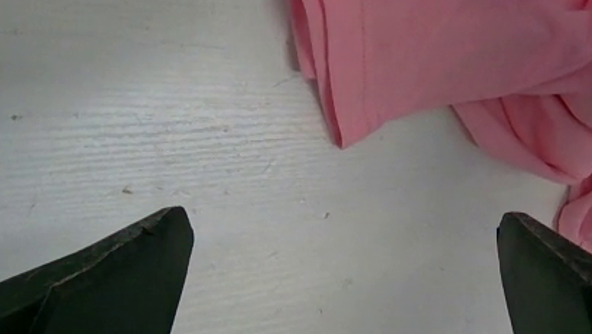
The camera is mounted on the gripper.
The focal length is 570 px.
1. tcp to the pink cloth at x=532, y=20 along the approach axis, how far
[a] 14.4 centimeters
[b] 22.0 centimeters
[a] 14.4 centimeters
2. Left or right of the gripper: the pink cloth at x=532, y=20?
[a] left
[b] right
[b] right
